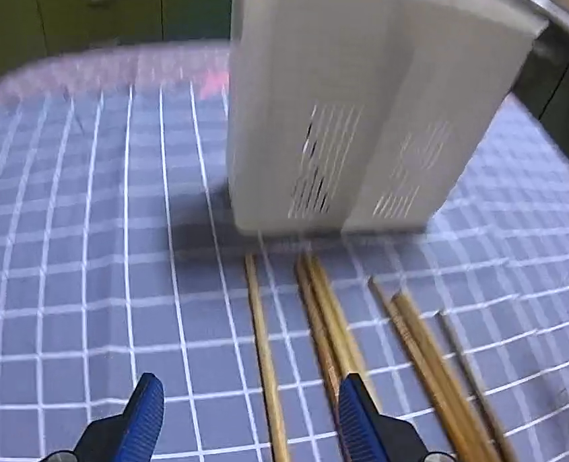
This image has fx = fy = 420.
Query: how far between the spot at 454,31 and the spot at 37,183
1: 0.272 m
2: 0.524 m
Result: 1
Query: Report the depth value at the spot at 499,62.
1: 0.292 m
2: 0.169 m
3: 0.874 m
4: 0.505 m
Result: 2
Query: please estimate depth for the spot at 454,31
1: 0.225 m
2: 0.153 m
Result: 2
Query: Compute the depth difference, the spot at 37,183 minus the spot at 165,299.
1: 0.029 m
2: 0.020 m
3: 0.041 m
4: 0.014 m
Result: 3
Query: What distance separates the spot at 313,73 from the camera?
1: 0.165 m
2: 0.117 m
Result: 1
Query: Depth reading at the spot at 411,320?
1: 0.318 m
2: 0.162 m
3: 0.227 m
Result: 3
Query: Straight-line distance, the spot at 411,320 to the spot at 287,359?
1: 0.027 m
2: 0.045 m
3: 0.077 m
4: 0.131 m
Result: 3
